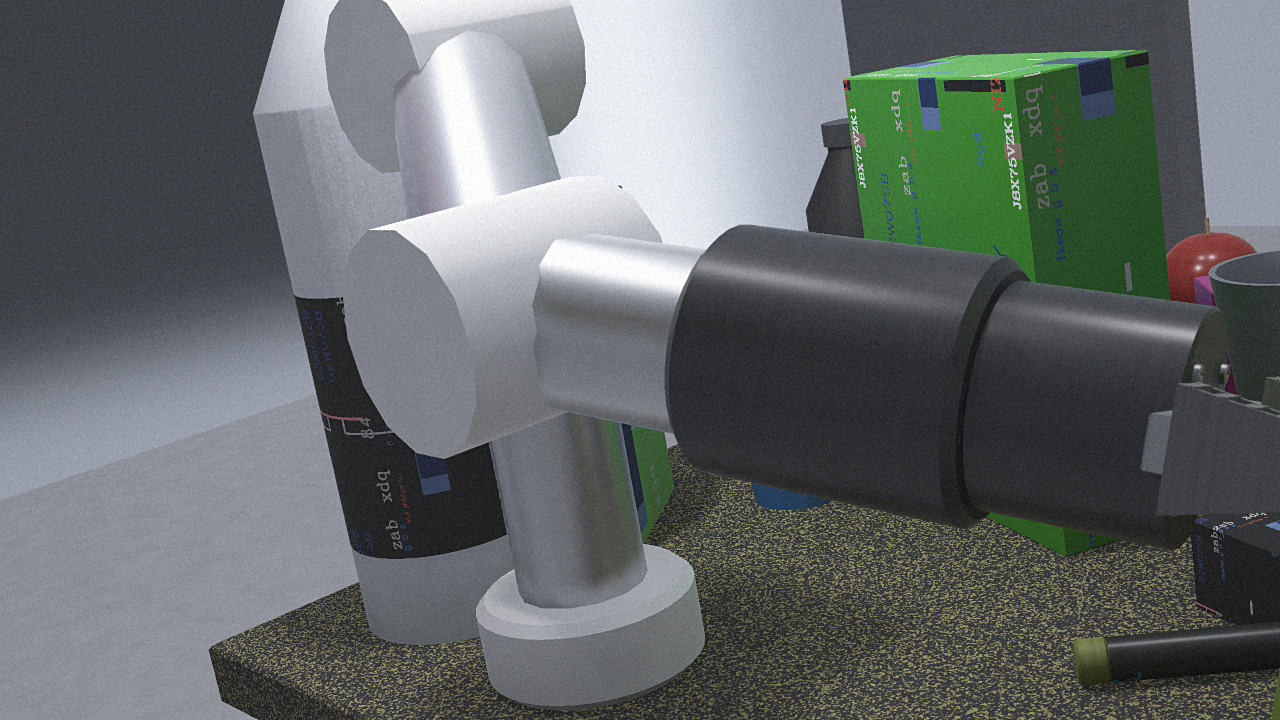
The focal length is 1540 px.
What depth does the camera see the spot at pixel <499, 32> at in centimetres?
54.9
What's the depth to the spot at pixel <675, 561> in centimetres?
61.1
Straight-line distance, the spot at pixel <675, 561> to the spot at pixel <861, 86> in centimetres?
24.5
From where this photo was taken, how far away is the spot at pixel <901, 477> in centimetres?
36.2
